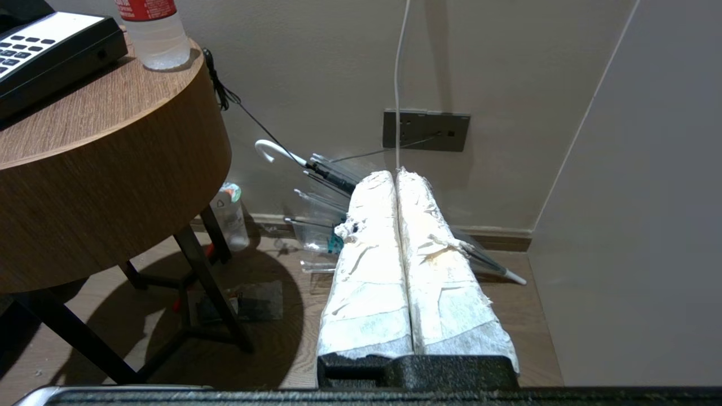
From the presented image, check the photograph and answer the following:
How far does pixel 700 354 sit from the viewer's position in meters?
0.419

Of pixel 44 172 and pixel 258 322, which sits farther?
pixel 258 322

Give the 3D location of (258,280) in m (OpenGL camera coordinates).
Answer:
(-0.271, -0.197, -0.942)

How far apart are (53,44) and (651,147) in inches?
30.85

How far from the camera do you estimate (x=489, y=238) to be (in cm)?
98.7

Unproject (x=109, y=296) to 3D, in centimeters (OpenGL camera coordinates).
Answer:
(-63.6, -23.1, -90.1)

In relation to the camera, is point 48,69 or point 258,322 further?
point 258,322

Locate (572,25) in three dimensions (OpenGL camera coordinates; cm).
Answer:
(34.9, 29.8, -59.5)

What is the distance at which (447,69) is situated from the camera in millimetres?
670

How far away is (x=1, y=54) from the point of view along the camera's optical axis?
0.396 meters

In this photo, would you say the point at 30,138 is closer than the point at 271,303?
Yes

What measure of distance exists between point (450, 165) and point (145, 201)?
61.9cm

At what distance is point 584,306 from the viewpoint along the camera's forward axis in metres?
0.687

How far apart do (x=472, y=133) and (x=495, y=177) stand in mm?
142

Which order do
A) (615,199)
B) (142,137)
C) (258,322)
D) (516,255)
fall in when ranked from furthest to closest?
(516,255)
(258,322)
(615,199)
(142,137)

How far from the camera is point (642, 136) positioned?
53.9 cm

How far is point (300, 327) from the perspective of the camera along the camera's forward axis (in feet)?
2.762

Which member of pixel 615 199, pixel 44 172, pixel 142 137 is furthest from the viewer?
pixel 615 199

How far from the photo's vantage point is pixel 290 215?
1012 mm

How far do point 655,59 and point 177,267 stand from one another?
3.580 ft

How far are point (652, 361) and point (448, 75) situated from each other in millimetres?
552

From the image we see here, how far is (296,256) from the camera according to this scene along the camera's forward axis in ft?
3.288

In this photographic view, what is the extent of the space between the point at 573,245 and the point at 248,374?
2.390 feet
